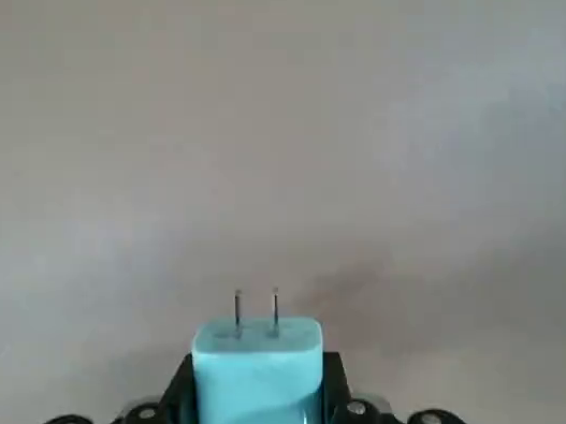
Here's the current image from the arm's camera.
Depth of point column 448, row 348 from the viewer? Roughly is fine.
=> I'd say 20 centimeters.
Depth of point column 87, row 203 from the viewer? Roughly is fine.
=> I'd say 23 centimeters.
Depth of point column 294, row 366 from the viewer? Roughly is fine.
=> I'd say 12 centimeters.
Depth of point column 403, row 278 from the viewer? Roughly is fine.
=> I'd say 20 centimeters.
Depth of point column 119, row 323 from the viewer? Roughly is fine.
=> I'd say 23 centimeters.
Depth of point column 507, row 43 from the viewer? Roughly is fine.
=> I'd say 19 centimeters.
